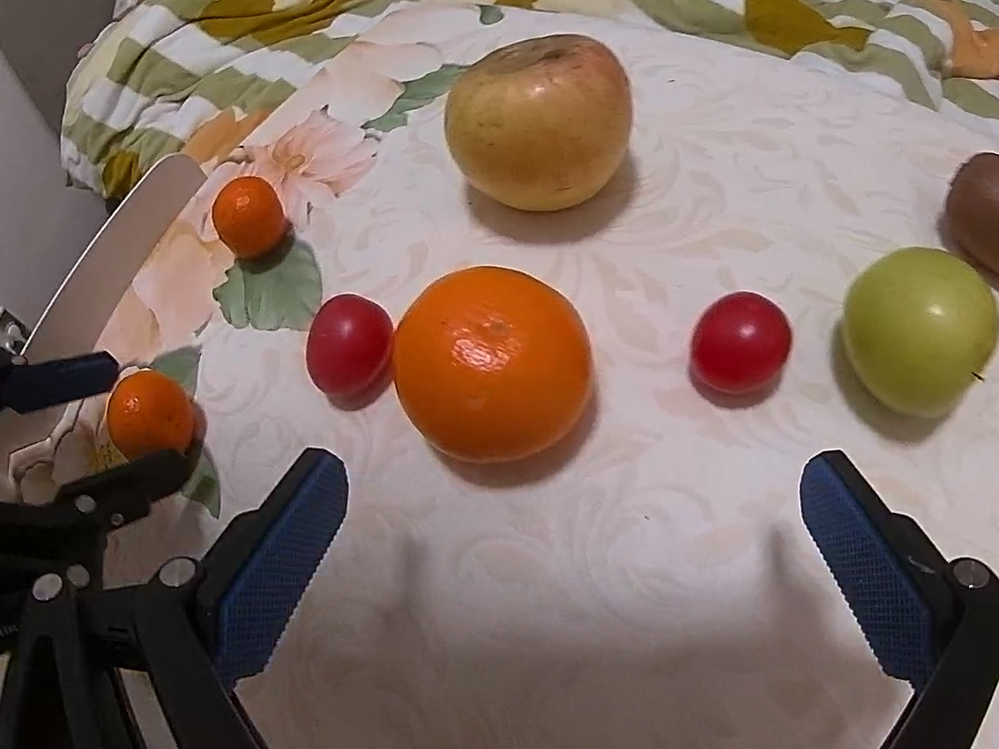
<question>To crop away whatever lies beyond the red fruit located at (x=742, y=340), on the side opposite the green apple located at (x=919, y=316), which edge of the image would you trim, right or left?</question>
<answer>Left</answer>
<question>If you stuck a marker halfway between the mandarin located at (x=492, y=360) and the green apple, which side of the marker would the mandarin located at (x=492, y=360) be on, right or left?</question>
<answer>Left</answer>
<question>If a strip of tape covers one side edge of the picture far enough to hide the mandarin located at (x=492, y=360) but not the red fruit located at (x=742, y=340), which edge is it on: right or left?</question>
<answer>Left</answer>
